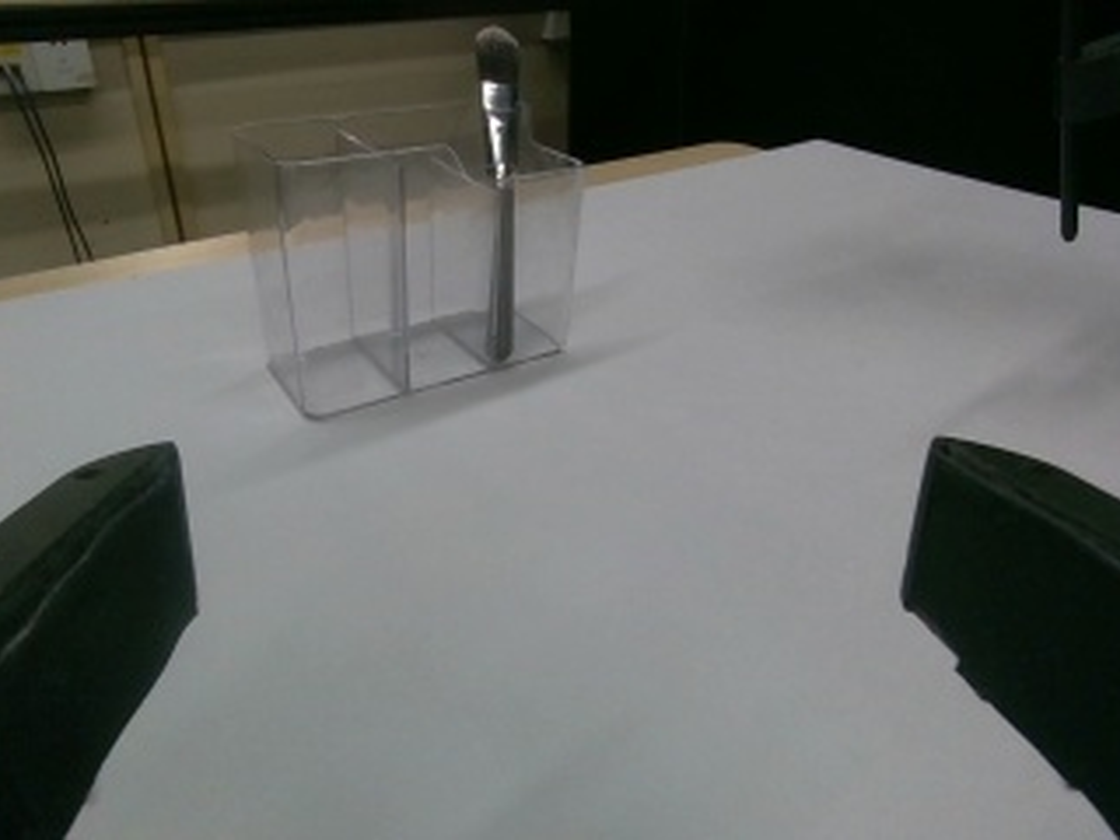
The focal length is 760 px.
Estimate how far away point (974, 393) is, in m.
0.33
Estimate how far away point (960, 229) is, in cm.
50.1
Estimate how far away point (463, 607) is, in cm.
22.2
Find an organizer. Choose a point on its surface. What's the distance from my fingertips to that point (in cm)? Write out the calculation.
Where the fingertips would meet: pixel (538, 470), depth ≈ 11.4 cm
Organizer: pixel (372, 194), depth ≈ 26.3 cm
Ahead = object depth − fingertip depth = 26.3 − 11.4 = 14.9 cm
Right of the fingertips ≈ -4.5 cm
Down from the fingertips ≈ -8.6 cm
Total distance = √(ahead² + right² + down²) = √(14.9² + (-4.5)² + (-8.6)²) = 17.8 cm
